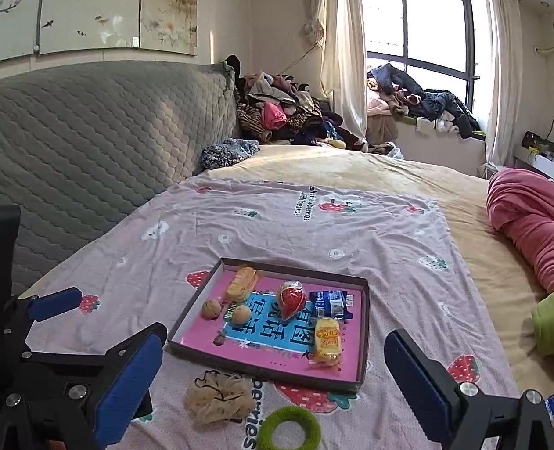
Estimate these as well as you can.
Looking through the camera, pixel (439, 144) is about two hundred thirty-nine centimetres away.
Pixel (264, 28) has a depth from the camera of two hundred twenty-eight centimetres.
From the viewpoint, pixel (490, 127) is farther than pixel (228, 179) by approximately ninety-six centimetres.
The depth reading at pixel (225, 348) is thirty-nine centimetres.
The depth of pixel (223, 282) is fifty-three centimetres.
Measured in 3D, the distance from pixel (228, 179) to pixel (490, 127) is two hundred seventy-three centimetres.
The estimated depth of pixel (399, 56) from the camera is two hundred sixty-one centimetres.
